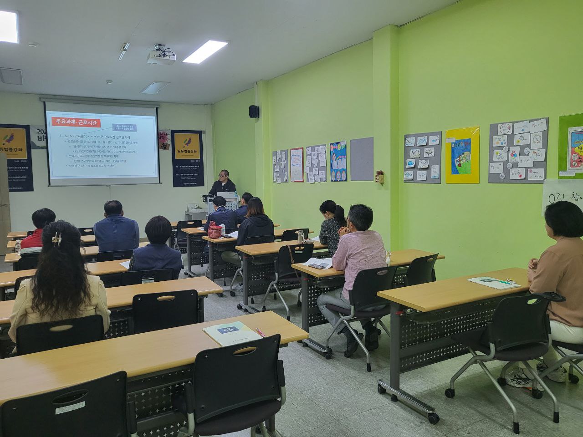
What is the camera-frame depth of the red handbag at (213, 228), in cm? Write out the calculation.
Edge pixels: (212, 220), (212, 239)
Actual span parallel to the image plane ~ 23.2 cm
Apparent span = 239 - 220 = 19 px
Focal length ~ 420 px
Depth = focal length * actual span / apparent span = 420 * 23.2 / 19 = 512.8 cm
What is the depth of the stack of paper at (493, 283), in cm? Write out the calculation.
Edge pixels: (468, 279), (519, 287)
Actual span parallel to the image plane ~ 35.9 cm
Apparent span = sqrt((519 - 468)**2 + (287 - 279)**2) = 52 px
Depth = focal length * actual span / apparent span = 420 * 35.9 / 52 = 290.0 cm
